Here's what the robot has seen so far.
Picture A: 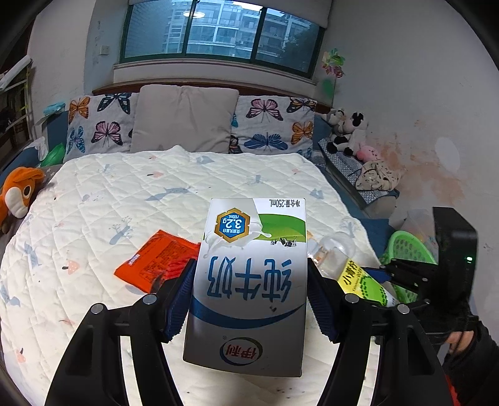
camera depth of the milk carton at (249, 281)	9.5 cm
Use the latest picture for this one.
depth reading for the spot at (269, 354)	7.3 cm
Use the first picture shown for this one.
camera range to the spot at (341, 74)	104.5 cm
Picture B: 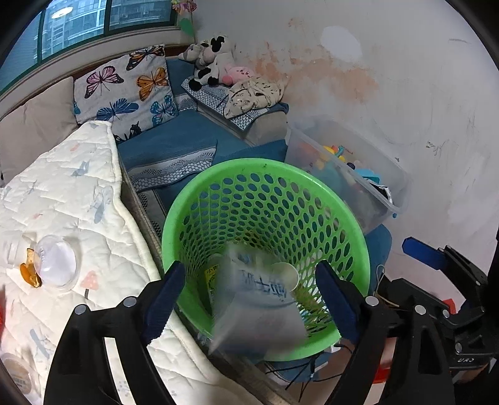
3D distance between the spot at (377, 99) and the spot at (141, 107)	108.1 cm
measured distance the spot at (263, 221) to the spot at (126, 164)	67.1 cm
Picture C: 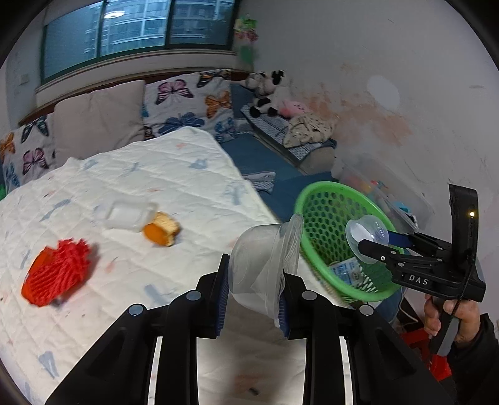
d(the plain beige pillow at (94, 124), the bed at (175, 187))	85.4 cm
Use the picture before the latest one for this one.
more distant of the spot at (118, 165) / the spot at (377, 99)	the spot at (377, 99)
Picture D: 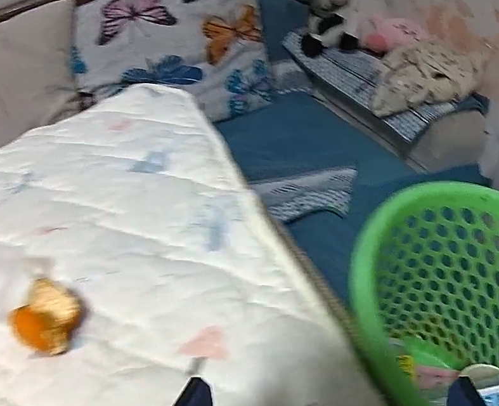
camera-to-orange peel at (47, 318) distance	20.9 cm
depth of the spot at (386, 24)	100.4 cm
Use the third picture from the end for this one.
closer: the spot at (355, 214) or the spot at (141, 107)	the spot at (355, 214)
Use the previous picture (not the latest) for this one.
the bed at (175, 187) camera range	32.6 cm
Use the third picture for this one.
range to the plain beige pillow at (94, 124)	67.2 cm
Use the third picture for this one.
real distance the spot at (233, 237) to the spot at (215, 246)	3.0 cm
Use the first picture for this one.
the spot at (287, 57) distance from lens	148.2 cm
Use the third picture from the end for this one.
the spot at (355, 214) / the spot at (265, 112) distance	56.2 cm
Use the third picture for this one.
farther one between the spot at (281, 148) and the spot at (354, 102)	the spot at (281, 148)
